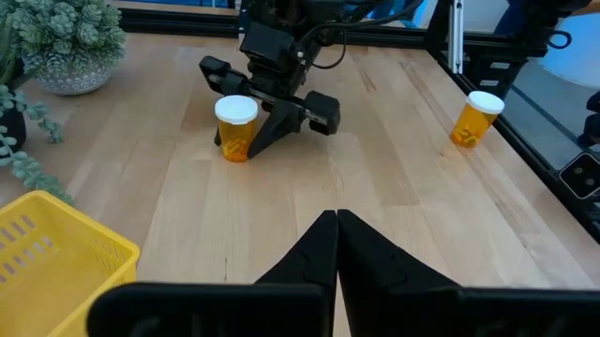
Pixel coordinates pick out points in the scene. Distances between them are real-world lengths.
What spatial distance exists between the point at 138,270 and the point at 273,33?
0.27 meters

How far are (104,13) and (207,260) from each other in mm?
335

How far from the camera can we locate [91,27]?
34.7cm

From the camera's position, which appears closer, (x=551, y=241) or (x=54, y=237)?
(x=54, y=237)

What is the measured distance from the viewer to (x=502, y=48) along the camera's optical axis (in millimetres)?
688

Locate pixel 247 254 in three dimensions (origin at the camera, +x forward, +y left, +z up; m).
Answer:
(0.276, 0.050, -0.075)

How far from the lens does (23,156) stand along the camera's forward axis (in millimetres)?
297

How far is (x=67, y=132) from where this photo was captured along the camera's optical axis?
14.39 inches

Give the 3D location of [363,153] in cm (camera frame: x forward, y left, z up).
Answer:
(39.6, -7.9, 2.4)

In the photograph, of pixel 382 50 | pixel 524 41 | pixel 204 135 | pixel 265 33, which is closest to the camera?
pixel 265 33

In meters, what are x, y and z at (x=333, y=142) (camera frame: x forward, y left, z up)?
(0.404, -0.040, 0.039)

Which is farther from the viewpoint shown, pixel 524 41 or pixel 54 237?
pixel 524 41

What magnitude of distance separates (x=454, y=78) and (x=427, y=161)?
0.29 meters

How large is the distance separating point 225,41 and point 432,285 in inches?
24.96

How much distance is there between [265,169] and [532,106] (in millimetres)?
2784

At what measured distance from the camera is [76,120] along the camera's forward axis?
0.38 metres

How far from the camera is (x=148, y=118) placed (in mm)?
401

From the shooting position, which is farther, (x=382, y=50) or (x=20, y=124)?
(x=382, y=50)

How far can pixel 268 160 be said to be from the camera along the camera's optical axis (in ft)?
1.20

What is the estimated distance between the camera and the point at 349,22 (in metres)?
0.36

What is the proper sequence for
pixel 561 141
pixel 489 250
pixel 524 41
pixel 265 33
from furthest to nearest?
1. pixel 561 141
2. pixel 524 41
3. pixel 265 33
4. pixel 489 250

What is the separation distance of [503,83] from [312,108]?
638 millimetres

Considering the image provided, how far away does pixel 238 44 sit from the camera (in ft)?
1.95
